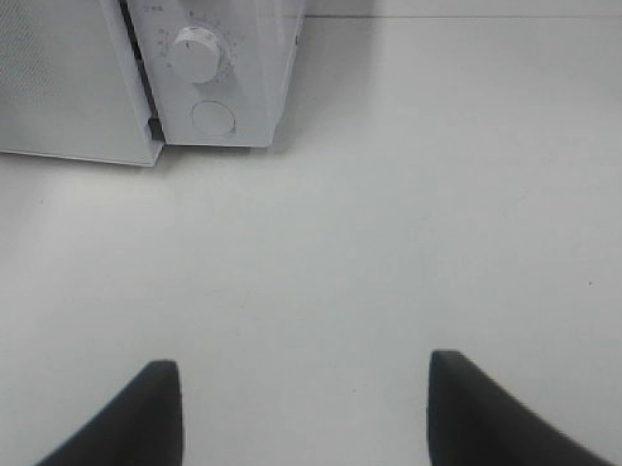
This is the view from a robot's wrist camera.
Along the camera's viewing axis, the button @ (214, 120) is 0.499 meters out.
The real width of the button @ (214, 120) is roughly 0.034 meters.
Looking through the camera, the microwave @ (221, 43) is about 0.447 meters away.
The microwave @ (221, 43) lies at a distance from the button @ (214, 120) of about 0.069 meters.
